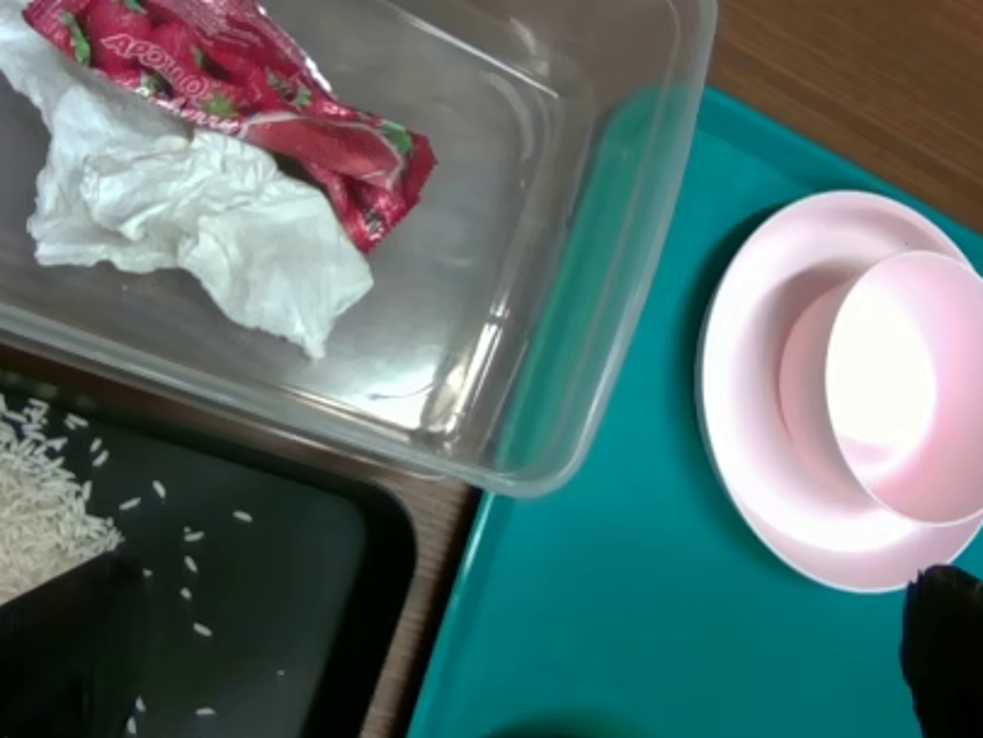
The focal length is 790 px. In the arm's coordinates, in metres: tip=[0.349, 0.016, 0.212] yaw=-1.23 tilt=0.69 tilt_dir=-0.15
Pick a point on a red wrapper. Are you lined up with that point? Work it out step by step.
Red wrapper: pixel (144, 13)
Where the gripper would land, going straight down: (315, 483)
Gap right in the picture ≈ -0.066 m
Gap up in the picture ≈ 0.152 m
Picture right, in the arm's axes = (cos(yaw), sin(yaw)) = (cos(-1.23), sin(-1.23)) = (0.334, -0.942)
Picture up, in the arm's axes = (-sin(yaw), cos(yaw)) = (0.942, 0.334)
Move = gap right · picture right + gap up · picture up = -0.066 · (0.334, -0.942) + 0.152 · (0.942, 0.334) = (0.121, 0.113) m
New position = tip + move = (0.349, 0.016) + (0.121, 0.113) = (0.470, 0.129) m
Length of the move = √(0.121² + 0.113²) = 0.166 m
Lined up (within 0.02 m)? 0.166 ≥ 0.02, so no
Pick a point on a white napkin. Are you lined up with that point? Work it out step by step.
White napkin: pixel (166, 195)
Where the gripper would land, going straight down: (315, 483)
Gap right in the picture ≈ -0.055 m
Gap up in the picture ≈ 0.095 m
Picture right, in the arm's axes = (cos(yaw), sin(yaw)) = (cos(-1.23), sin(-1.23)) = (0.334, -0.942)
Picture up, in the arm's axes = (-sin(yaw), cos(yaw)) = (0.942, 0.334)
Move = gap right · picture right + gap up · picture up = -0.055 · (0.334, -0.942) + 0.095 · (0.942, 0.334) = (0.071, 0.084) m
New position = tip + move = (0.349, 0.016) + (0.071, 0.084) = (0.420, 0.100) m
Length of the move = √(0.071² + 0.084²) = 0.110 m
Lined up (within 0.02 m)? 0.110 ≥ 0.02, so no
